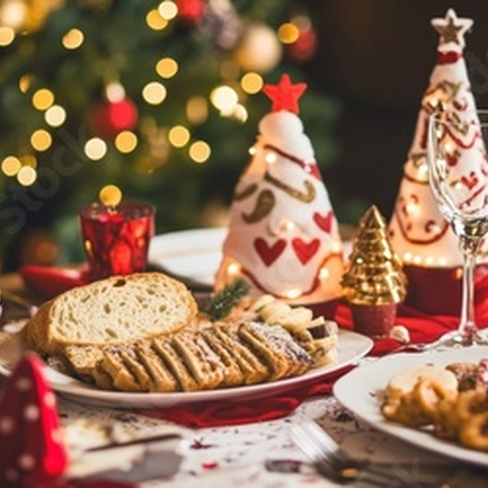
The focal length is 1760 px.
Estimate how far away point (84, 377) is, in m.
1.313
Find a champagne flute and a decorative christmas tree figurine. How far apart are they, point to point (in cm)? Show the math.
Champagne flute: at (473, 188), depth ≈ 141.5 cm
Decorative christmas tree figurine: at (420, 202), depth ≈ 155.5 cm
Gap across the image ≈ 3.1 cm
Depth gap = 155.5 − 141.5 = 14.0 cm
Straight-line distance = √(gap across the image² + depth gap²) = √(3.1² + 14.0²) = 14.3 cm
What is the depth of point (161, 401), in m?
1.271
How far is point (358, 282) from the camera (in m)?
1.476
